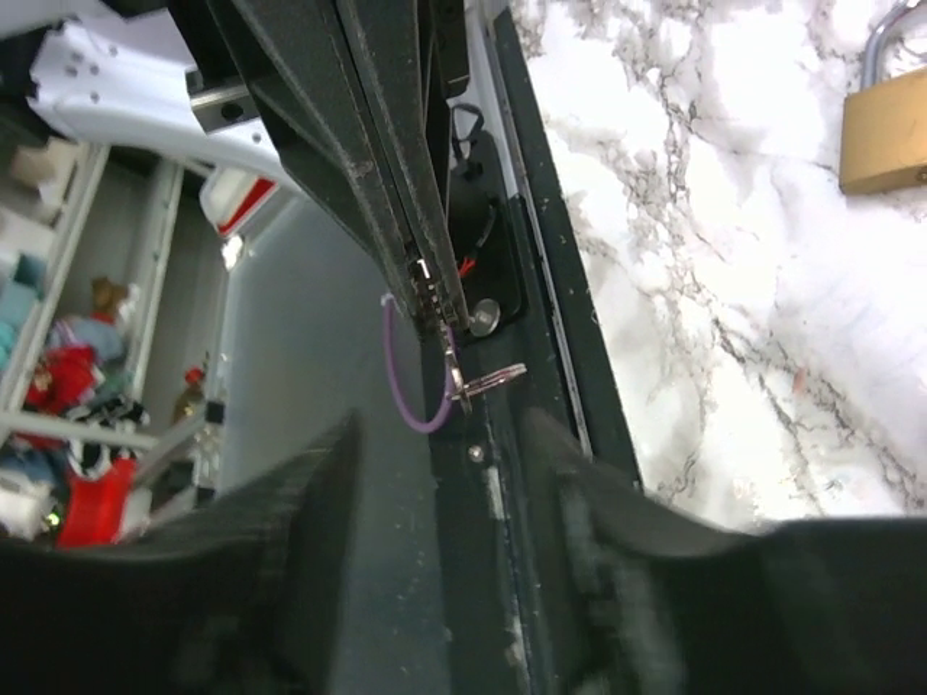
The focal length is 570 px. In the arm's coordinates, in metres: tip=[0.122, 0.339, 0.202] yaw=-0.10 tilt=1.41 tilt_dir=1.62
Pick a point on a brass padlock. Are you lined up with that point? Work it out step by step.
Brass padlock: pixel (884, 145)
Going straight down, the gripper lands at: (726, 520)
Offset right in the image ≈ 0.114 m
Offset up in the image ≈ 0.146 m
Image right, in the arm's axes = (cos(yaw), sin(yaw)) = (cos(-0.10), sin(-0.10)) = (0.995, -0.100)
Image up, in the arm's axes = (-sin(yaw), cos(yaw)) = (0.100, 0.995)
Move = offset right · image right + offset up · image up = 0.114 · (0.995, -0.100) + 0.146 · (0.100, 0.995) = (0.128, 0.134) m
Goal = tip + move = (0.122, 0.339) + (0.128, 0.134) = (0.250, 0.473) m
Length of the move = √(0.128² + 0.134²) = 0.185 m
Lined up (within 0.02 m)? 0.185 ≥ 0.02, so no
